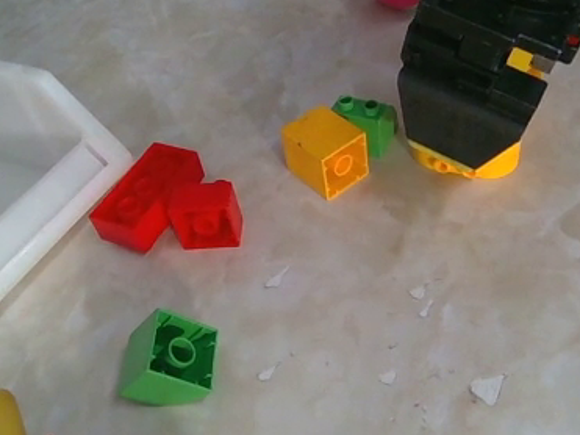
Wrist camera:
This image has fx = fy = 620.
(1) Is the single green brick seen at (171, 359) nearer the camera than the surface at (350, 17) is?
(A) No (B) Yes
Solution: (B) Yes
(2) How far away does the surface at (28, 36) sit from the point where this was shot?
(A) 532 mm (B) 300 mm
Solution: (A) 532 mm
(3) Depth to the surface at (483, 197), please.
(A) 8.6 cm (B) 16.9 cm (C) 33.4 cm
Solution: (C) 33.4 cm
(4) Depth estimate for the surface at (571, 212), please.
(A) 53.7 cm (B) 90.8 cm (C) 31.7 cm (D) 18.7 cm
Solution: (C) 31.7 cm
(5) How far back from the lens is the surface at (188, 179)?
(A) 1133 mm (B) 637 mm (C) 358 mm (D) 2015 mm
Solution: (C) 358 mm
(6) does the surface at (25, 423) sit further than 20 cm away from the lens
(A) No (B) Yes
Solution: (B) Yes
